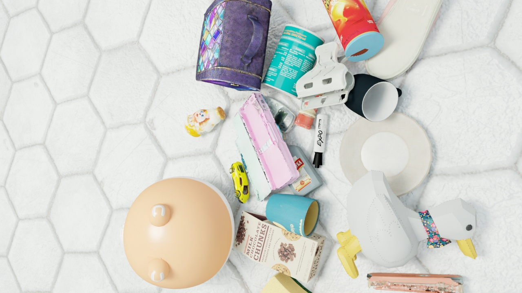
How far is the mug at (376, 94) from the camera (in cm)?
79.3
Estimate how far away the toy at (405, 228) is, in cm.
74.0
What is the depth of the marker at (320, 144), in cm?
87.2
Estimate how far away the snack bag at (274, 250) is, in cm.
88.1
